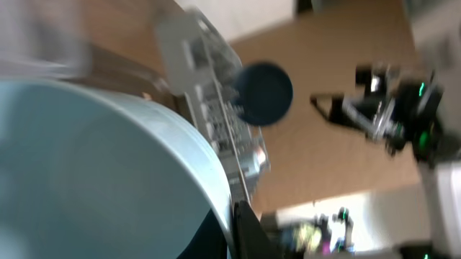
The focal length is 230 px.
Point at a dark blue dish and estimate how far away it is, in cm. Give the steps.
Location: (264, 94)
Edges: (261, 62), (261, 126)
Apparent span = 126 - 62 = 64 px
Physical span ~ 19.3 cm
Distance = focal length * physical span / apparent span = 230 * 19.3 / 64 = 69.4 cm
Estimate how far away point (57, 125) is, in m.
0.108
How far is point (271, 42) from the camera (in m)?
1.043
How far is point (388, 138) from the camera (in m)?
0.456
